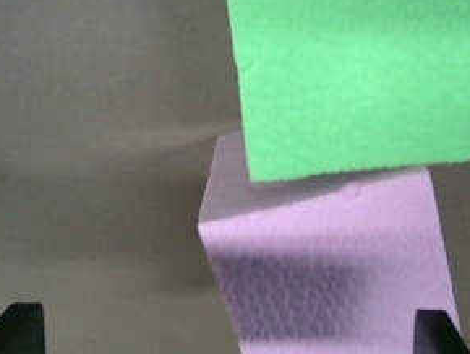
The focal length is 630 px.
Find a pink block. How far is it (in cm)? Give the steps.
Position in the image: (326, 265)
Edge pixels: (216, 274), (440, 226)
Apparent size = √((440 - 216)² + (274 - 226)²) = 229 px
Physical size ≈ 5.9 cm
Distance = focal length × physical size / apparent size = 630 × 5.9 / 229 = 16.2 cm
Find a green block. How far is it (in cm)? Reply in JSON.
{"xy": [358, 2], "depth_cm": 14.5}
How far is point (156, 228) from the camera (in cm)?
23.1
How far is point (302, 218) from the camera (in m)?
0.160
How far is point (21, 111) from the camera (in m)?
0.216
